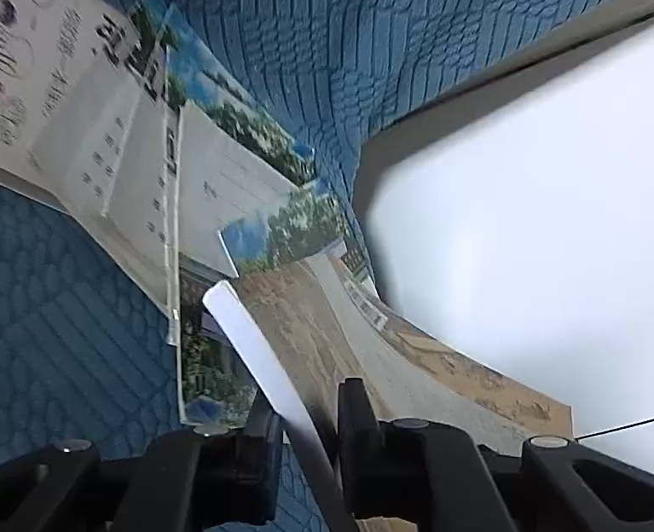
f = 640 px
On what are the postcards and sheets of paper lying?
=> On a blue quilted fabric.
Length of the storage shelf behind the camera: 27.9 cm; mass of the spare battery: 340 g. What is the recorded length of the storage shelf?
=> 27.9 cm
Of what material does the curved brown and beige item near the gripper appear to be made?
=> It appears to be made of paper or thin card.
how far the point located at (576, 178) from the surface at (8, 196)
=> 17.5 inches
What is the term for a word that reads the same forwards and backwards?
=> A palindrome.
Which is further into the scene, the surface at (620, 489) or the surface at (8, 196)?
=> the surface at (8, 196)
From the camera, how far is the surface at (423, 291)?
=> 23.0 inches
Distance from camera to the surface at (392, 225) minus distance to the point located at (576, 178): what is it?
=> 3.8 inches
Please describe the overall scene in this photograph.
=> Several printed pictures and paper sheets are spread over a blue textured fabric, beside a large, bright white surface. Black gripper fingers reach in from the bottom edge, near a curved sheet with a brown and beige printed picture.
